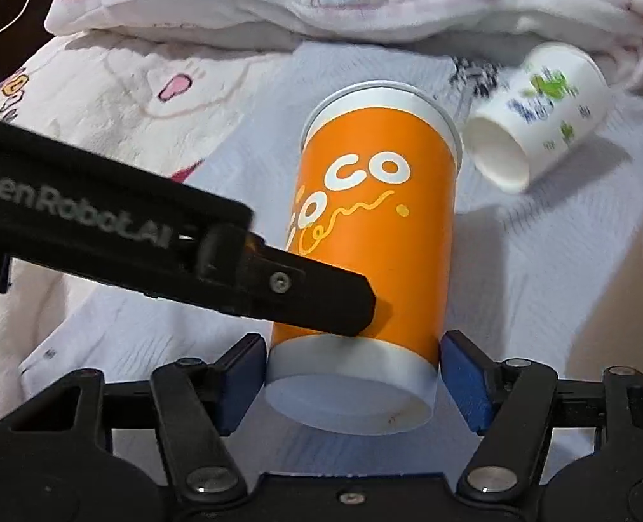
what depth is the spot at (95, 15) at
~16.2 inches
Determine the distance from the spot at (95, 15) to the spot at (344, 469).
~18.9 inches
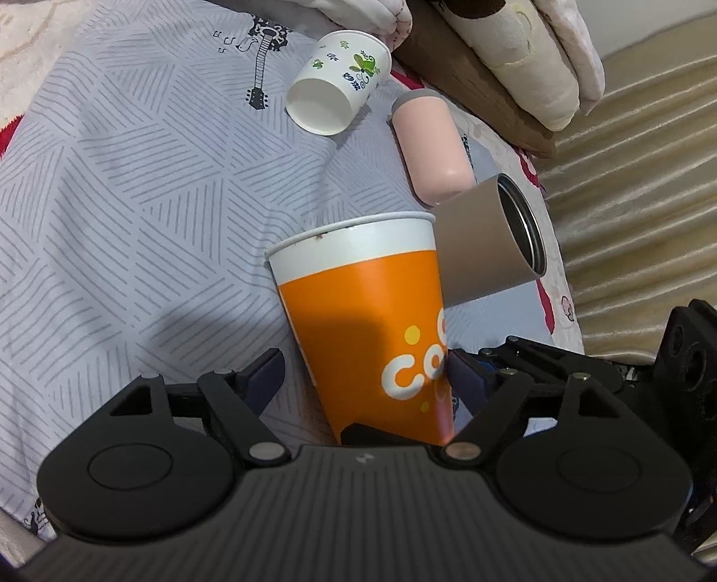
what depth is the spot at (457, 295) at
~8.7 inches
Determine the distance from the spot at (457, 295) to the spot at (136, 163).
~8.4 inches
